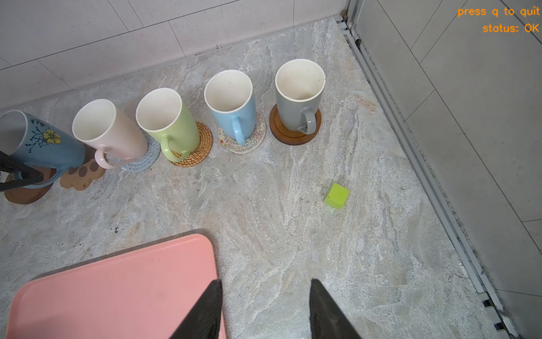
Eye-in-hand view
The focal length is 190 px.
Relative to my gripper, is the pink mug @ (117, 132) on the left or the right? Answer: left
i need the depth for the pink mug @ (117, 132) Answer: 33.8 cm
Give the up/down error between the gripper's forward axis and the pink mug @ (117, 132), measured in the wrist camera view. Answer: up: 0.8 cm
